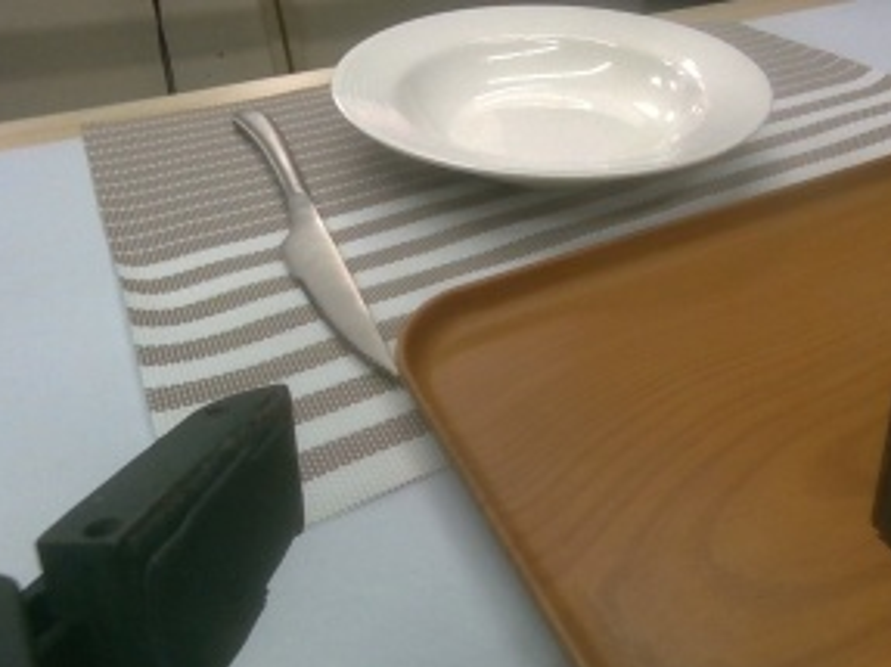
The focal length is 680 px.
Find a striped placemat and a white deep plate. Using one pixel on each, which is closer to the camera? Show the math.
Striped placemat: at (436, 228), depth ≈ 29.0 cm
White deep plate: at (532, 94), depth ≈ 37.5 cm
Compare the depths: 29.0 < 37.5
Answer: striped placemat
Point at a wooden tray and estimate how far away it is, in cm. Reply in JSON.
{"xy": [650, 380], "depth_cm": 22.0}
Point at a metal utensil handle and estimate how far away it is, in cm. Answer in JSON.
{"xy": [249, 119], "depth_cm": 35.1}
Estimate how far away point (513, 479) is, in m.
0.191
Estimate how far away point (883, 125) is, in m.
0.373
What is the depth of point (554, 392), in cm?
21.6
